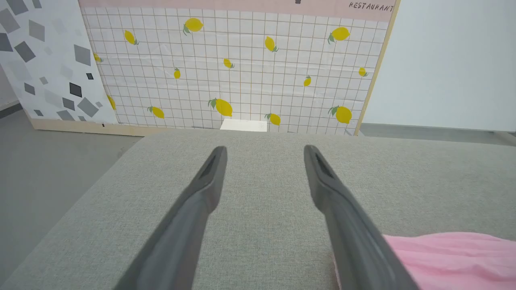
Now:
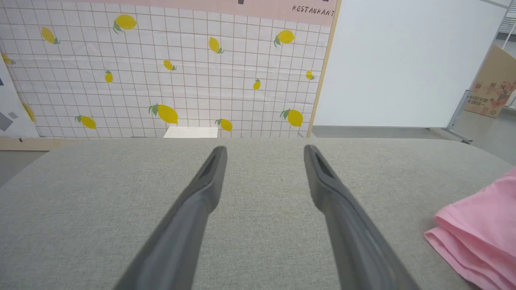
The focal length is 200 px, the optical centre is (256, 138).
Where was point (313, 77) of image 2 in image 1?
[365, 74]
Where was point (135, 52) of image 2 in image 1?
[200, 52]
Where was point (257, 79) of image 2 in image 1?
[308, 76]
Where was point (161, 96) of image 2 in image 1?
[219, 91]
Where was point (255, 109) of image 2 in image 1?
[304, 105]
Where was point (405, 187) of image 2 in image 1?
[463, 190]
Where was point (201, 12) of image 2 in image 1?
[260, 13]
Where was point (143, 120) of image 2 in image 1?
[203, 112]
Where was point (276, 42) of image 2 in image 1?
[330, 39]
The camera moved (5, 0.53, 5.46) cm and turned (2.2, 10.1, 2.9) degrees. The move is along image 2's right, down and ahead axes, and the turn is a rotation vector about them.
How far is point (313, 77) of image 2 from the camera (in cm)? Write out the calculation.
In image 1: (365, 74)
Lens distortion: small
Corrected for the turn = (365, 74) rotated by (-2.2, -10.1, -2.9) degrees = (319, 83)
Parallax in x = 319 − 313 = 6 px, too small to triangulate
Depth by eye ≈ 79.5 cm
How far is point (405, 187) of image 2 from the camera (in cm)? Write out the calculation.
In image 1: (463, 190)
Lens distortion: too large to triangulate
Depth by eye ≈ 32.0 cm
